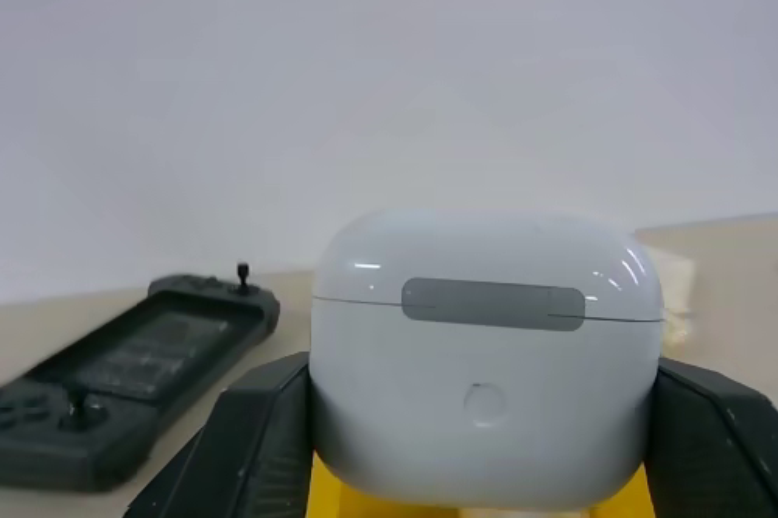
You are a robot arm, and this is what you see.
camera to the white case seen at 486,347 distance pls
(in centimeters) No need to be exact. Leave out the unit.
9

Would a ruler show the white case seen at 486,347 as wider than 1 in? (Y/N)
Y.

